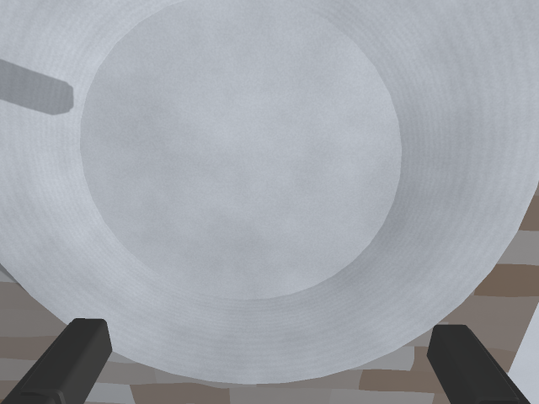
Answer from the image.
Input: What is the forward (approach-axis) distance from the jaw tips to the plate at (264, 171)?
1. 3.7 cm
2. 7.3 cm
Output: 2
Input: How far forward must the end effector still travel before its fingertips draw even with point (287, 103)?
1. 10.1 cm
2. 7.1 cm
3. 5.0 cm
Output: 2
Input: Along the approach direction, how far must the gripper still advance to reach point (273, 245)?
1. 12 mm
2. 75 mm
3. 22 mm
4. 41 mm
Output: 2
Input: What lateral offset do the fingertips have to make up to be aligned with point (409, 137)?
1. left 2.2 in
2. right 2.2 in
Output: 2
